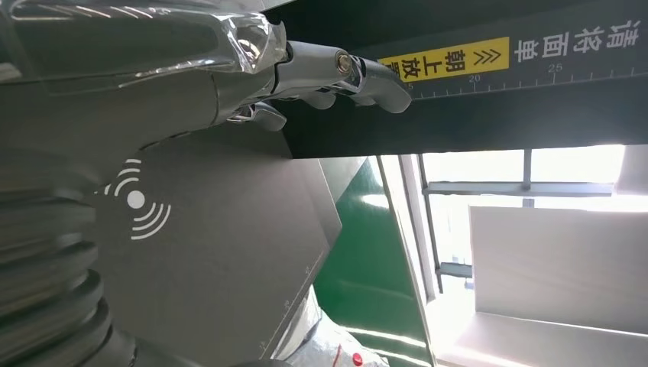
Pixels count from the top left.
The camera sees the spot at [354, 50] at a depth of 22.6 centimeters.
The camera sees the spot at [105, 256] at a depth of 16.9 centimeters.
